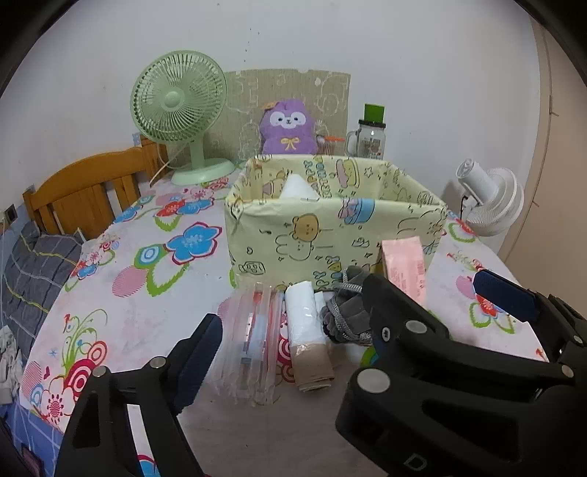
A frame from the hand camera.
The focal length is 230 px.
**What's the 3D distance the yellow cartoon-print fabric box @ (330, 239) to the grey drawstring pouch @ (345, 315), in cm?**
6.0 centimetres.

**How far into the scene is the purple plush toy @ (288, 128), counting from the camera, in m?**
0.488 metres.

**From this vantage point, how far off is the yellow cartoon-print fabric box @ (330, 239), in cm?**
17.7 centimetres.

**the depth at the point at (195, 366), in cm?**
7.0 centimetres.

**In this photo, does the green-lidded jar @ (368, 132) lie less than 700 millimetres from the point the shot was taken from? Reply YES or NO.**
YES.

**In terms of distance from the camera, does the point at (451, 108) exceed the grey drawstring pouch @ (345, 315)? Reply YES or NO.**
YES.

